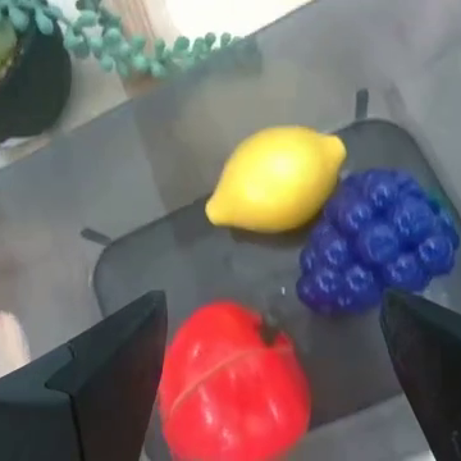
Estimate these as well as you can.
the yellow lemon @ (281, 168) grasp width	1.8 inches
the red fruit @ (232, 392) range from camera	5.4 inches
